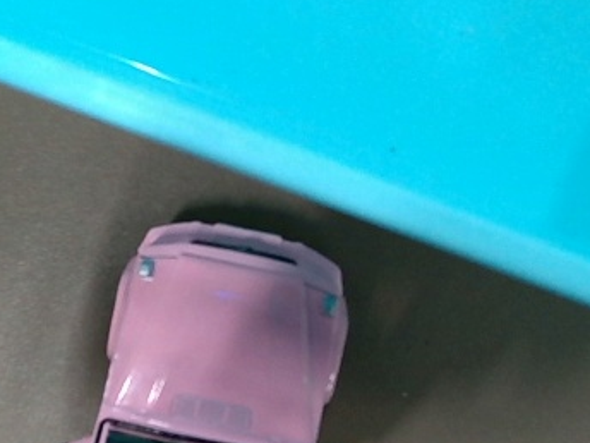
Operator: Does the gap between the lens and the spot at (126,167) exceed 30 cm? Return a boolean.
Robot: false
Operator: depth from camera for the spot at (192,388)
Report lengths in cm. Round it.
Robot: around 13 cm
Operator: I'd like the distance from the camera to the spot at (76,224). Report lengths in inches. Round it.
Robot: around 6 in
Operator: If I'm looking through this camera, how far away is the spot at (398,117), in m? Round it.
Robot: around 0.16 m
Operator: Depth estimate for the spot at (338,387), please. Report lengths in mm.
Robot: around 172 mm
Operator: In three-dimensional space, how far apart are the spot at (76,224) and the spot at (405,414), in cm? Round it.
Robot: around 10 cm
